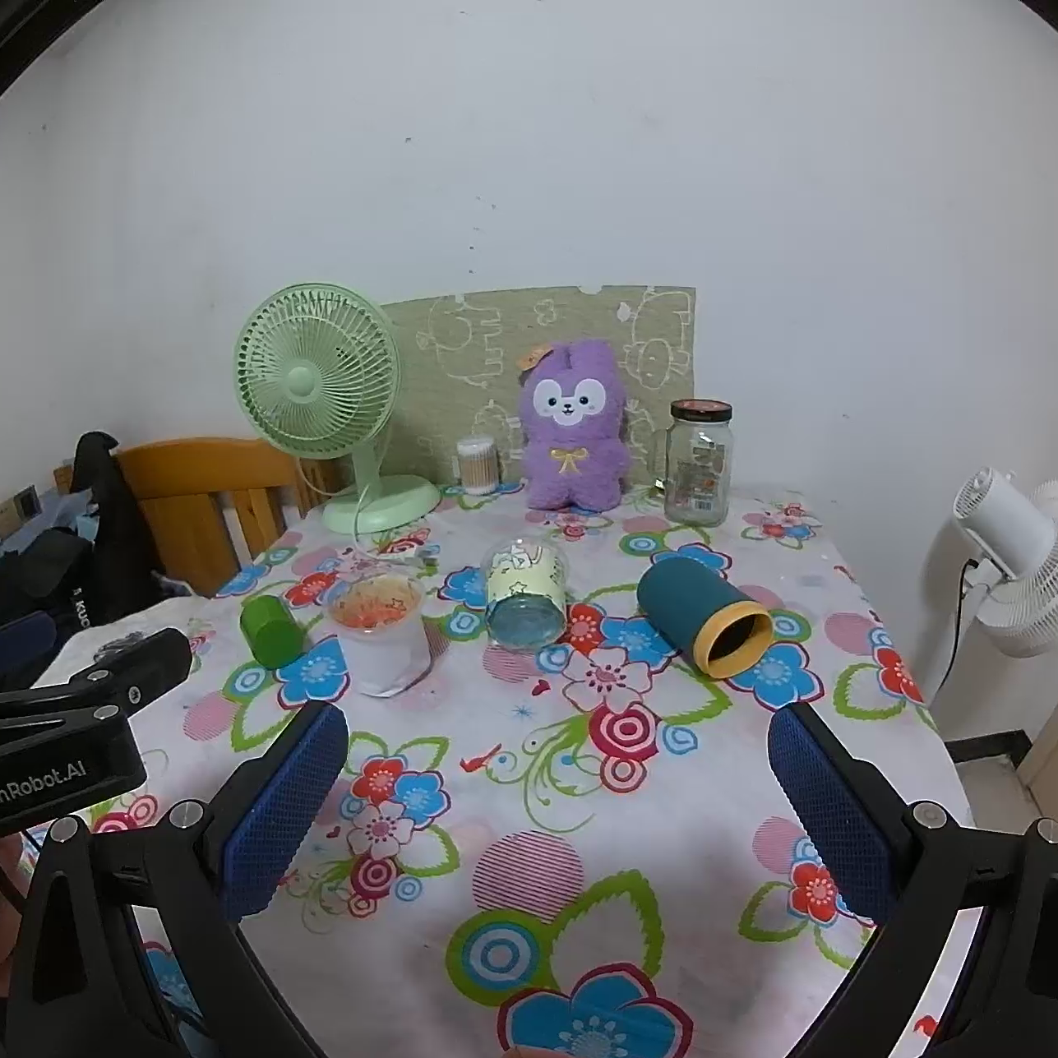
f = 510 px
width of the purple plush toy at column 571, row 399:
12.2 cm.
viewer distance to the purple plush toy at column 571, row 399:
60.7 cm.
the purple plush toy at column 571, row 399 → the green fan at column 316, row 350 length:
31.3 cm.
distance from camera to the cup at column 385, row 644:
33.6 cm.
